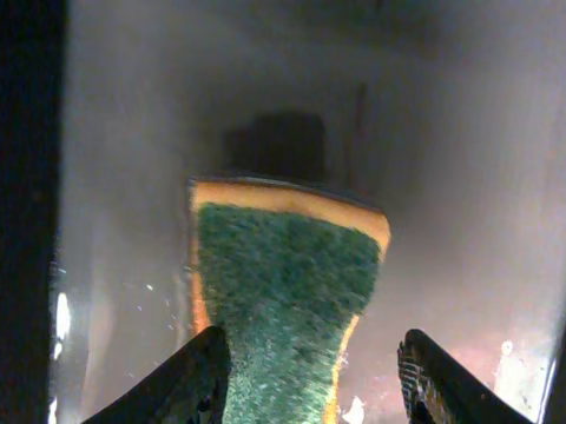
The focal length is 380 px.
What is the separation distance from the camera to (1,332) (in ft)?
0.346

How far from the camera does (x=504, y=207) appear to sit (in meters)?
0.123

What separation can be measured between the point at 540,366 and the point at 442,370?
0.097 meters

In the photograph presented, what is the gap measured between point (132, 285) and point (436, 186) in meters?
0.102

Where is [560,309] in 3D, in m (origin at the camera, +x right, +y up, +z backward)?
(0.101, -0.035, -0.130)

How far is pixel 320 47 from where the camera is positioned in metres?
0.112

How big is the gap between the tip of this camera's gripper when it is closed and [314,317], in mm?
8

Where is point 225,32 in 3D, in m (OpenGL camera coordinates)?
(-0.016, 0.052, -0.111)

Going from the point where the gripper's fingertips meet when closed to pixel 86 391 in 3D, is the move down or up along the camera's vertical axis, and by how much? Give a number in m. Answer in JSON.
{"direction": "down", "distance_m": 0.025}

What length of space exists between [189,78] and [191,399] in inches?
3.34

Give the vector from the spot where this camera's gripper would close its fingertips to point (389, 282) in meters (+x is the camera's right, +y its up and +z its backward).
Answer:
(0.029, 0.010, -0.032)

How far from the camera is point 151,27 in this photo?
11.0cm

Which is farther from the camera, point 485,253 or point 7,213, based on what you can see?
point 485,253

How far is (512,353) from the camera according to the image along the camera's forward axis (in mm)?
133

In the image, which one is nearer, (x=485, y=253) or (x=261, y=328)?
(x=261, y=328)

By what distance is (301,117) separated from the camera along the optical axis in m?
0.116

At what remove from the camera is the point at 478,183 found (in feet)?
0.396

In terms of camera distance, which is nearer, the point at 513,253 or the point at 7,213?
the point at 7,213

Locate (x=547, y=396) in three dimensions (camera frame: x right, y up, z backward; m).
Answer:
(0.099, -0.069, -0.134)

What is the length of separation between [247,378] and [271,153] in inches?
2.50

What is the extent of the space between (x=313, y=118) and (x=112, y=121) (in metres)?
0.058

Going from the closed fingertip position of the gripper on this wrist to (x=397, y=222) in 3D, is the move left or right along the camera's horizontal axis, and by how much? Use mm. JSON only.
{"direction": "right", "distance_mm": 30}

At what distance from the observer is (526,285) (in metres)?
0.128

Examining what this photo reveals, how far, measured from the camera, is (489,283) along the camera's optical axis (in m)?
0.127

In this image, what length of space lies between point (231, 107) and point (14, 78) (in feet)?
0.172
